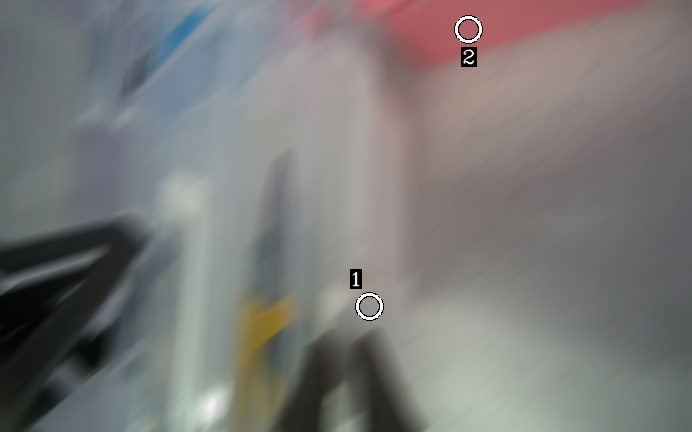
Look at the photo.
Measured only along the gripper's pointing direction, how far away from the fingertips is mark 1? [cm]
0.8 cm
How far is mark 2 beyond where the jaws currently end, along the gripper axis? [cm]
9.7 cm
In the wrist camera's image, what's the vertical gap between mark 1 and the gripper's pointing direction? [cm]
1.4 cm up
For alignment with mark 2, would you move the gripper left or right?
Right
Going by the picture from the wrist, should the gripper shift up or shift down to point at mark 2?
Up
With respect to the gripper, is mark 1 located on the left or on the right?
Right
